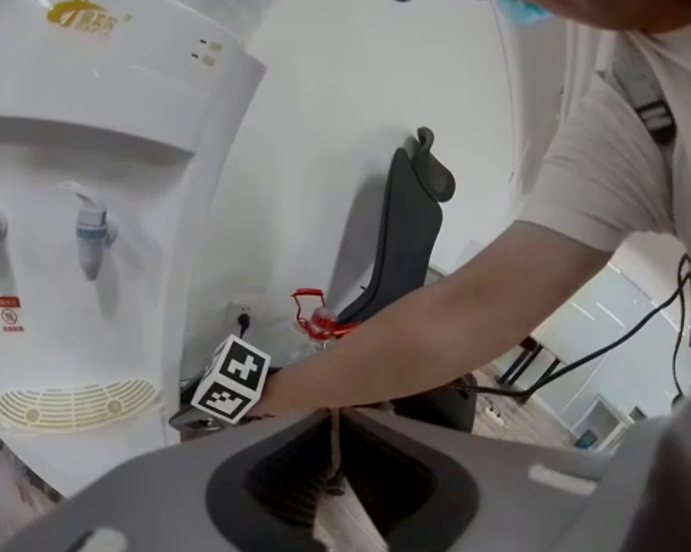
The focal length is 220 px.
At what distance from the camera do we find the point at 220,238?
0.456 metres

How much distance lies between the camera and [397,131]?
0.661 metres

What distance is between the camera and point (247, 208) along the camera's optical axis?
1.545ft

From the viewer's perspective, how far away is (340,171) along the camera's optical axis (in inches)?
23.58

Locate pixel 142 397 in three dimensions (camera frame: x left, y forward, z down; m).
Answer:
(0.261, 0.182, 0.149)

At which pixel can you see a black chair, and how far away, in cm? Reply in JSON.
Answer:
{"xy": [404, 228], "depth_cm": 69.8}

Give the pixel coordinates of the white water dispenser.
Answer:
(82, 155)

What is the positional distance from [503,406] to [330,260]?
2313mm

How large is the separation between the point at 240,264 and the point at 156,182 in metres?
0.403

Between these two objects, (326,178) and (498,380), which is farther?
(498,380)

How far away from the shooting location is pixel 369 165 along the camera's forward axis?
657 millimetres

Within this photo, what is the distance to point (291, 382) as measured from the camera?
0.235 m

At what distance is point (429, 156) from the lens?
0.704m

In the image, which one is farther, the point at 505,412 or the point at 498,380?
the point at 498,380

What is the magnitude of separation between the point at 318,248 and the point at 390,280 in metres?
0.250

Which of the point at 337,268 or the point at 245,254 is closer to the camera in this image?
the point at 245,254

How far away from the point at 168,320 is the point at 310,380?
6.82 inches

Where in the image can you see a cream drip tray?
(69,406)

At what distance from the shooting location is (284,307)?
2.279ft

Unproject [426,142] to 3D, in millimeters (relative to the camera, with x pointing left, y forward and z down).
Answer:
(-253, 620, -419)
